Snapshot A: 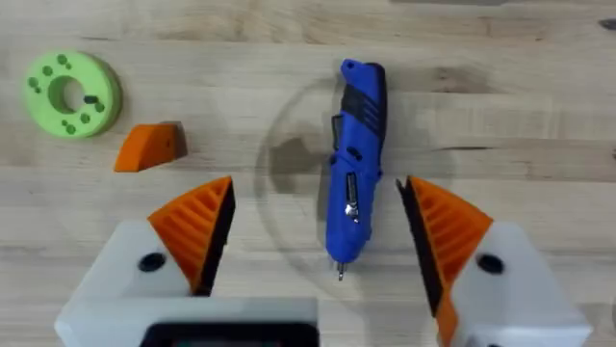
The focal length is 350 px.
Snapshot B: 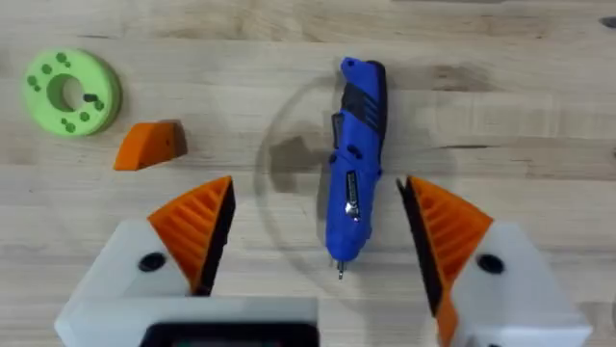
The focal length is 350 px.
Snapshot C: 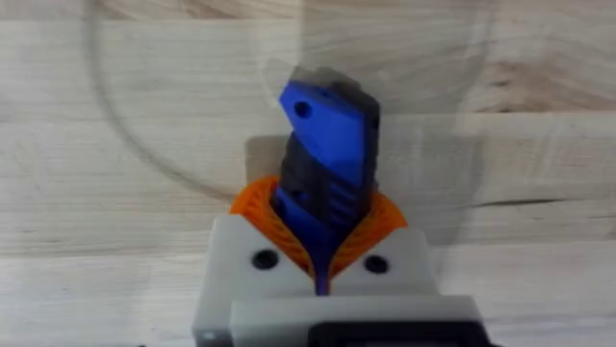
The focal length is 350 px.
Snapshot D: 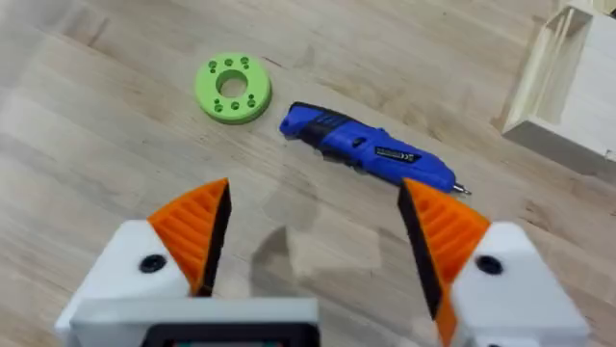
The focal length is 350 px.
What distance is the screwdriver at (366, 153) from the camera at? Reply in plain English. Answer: Its depth is about 38.5 centimeters.
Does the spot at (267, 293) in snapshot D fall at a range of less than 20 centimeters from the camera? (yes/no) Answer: No.
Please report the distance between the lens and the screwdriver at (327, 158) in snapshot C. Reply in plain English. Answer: The screwdriver at (327, 158) in snapshot C sits about 16.3 centimeters away.
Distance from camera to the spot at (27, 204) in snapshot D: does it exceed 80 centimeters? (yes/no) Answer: No.
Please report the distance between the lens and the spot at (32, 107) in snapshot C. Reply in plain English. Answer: Roughly 16.8 centimeters.
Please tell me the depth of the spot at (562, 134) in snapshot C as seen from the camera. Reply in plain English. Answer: I'd estimate 19.2 centimeters.
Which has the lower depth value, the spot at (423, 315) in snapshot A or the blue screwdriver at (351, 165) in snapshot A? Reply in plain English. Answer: I'd say the blue screwdriver at (351, 165) in snapshot A.
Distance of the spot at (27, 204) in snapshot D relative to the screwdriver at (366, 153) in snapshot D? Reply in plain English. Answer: It comes to 37.8 centimeters.
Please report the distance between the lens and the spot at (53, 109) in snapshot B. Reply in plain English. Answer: Estimated at 35.5 centimeters.
